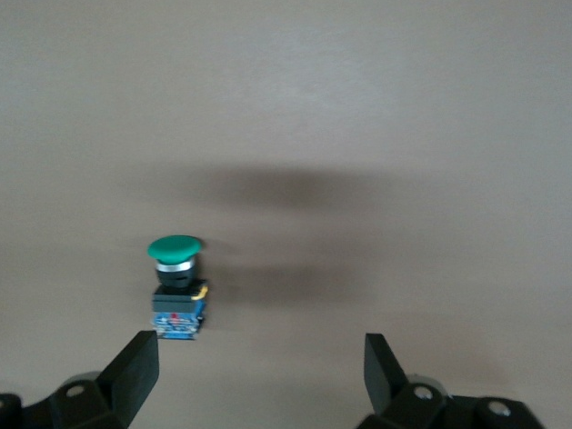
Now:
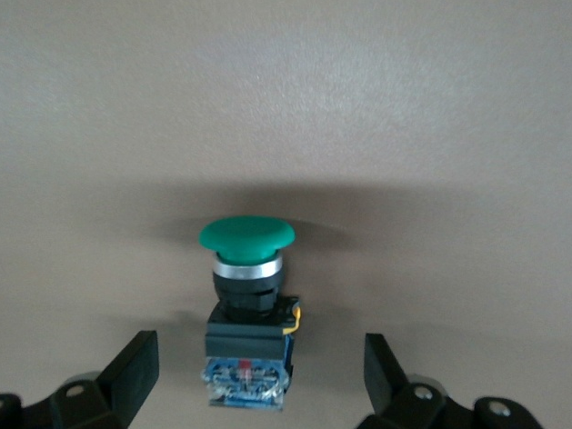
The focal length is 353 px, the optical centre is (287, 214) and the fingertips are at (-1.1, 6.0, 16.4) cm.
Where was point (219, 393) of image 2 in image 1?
[161, 331]
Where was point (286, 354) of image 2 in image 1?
[197, 311]
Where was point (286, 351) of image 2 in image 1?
[198, 308]
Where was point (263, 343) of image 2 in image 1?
[183, 304]
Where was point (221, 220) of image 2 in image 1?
[161, 239]
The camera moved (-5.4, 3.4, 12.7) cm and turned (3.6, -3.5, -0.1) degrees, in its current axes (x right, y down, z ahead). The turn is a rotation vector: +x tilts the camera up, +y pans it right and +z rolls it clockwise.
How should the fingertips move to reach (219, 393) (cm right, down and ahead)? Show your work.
Match in image 1: (161, 331)
Lens distortion: small
With the camera's turn undone = (161, 331) rotated by (-3.6, 3.5, 0.1) degrees = (182, 353)
Parallax in y = 353 - 393 = -40 px
Pixels from centre = 353 - 214 = 139 px
Depth = (focal length × move down - pixels from centre × move ahead) / parallax = (353 × 3.4 - 139 × 12.7) / (-40) = (1200.2 - 1765.3) / (-40) = -565.1 / (-40) = 14.1 cm
Right of the camera = (x - centre x) × depth / focal length = (219 - 287) × 14.1 / 353 = -2.7 cm
Down from the camera = (y - centre y) × depth / focal length = (393 - 214) × 14.1 / 353 = 7.1 cm
From the fingertips = (right, down, depth) - fingertips = (-2.7, 7.1, 14.1) - (-1.1, 6.0, 16.4) = (-1.6, 1.1, -2.3) cm
Is that point where the fingertips would close? maybe
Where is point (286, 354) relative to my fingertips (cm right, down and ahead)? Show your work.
Match in image 1: (197, 311)
Lens distortion: small
With the camera's turn undone = (197, 311) rotated by (-3.6, 3.5, 0.1) degrees = (218, 334)
Parallax in x = 218 - 286 = -68 px
Pixels from centre = 218 - 287 = -69 px
Depth = (focal length × move right - pixels from centre × move ahead) / parallax = (353 × (-5.4) - (-69) × 12.7) / (-68) = (-1906.2 - (-876.3)) / (-68) = -1029.9 / (-68) = 15.1 cm
Right of the camera = (x - centre x) × depth / focal length = (286 - 287) × 15.1 / 353 = 0.0 cm
Down from the camera = (y - centre y) × depth / focal length = (354 - 214) × 15.1 / 353 = 6.0 cm
From the fingertips = (right, down, depth) - fingertips = (0.0, 6.0, 15.1) - (-1.1, 6.0, 16.4) = (1.1, 0.0, -1.3) cm
Is that point where the fingertips would close? yes
